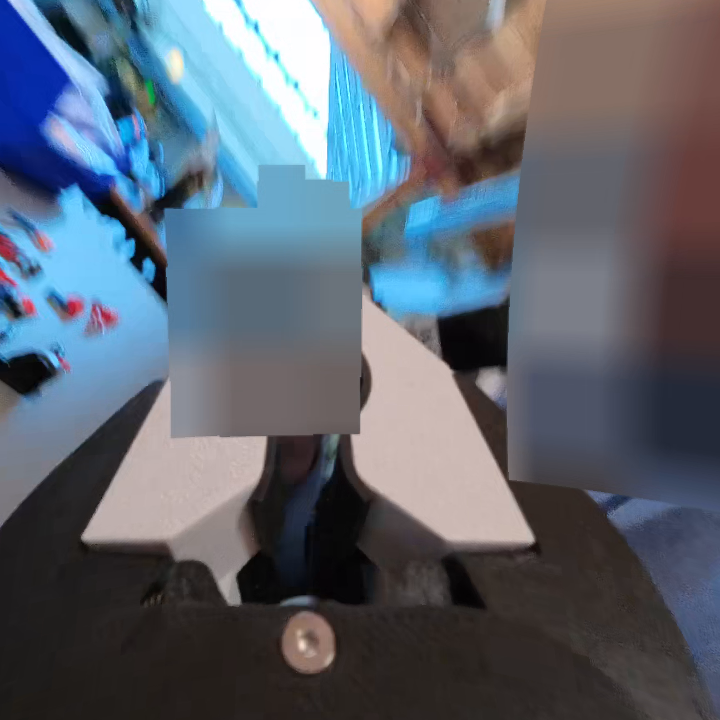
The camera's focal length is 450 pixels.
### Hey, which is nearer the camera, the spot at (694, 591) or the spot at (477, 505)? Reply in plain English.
Out of the spot at (694, 591) and the spot at (477, 505), closest to the camera is the spot at (477, 505).

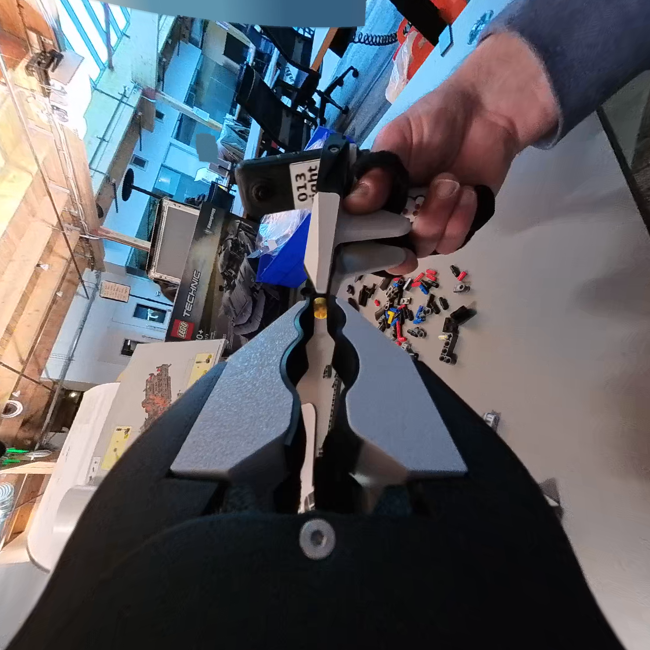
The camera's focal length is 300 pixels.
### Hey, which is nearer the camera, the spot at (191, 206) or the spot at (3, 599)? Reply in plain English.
Out of the spot at (191, 206) and the spot at (3, 599), closest to the camera is the spot at (191, 206).

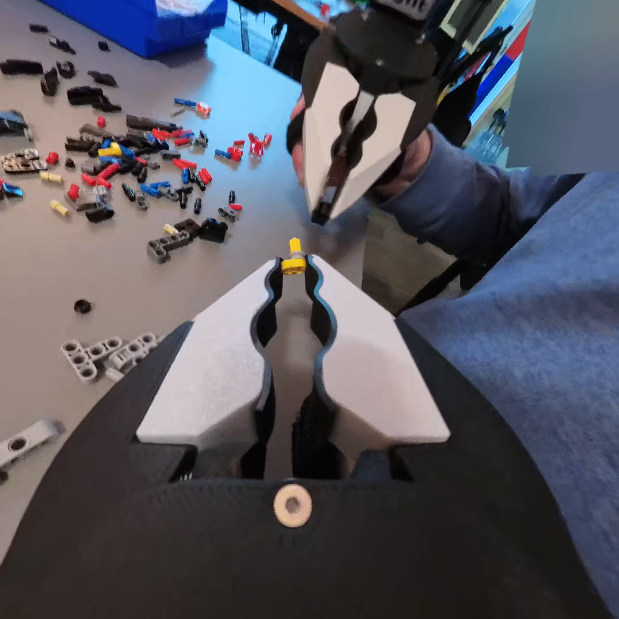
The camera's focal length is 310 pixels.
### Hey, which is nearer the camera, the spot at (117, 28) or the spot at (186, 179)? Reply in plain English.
Out of the spot at (117, 28) and the spot at (186, 179), closest to the camera is the spot at (186, 179).

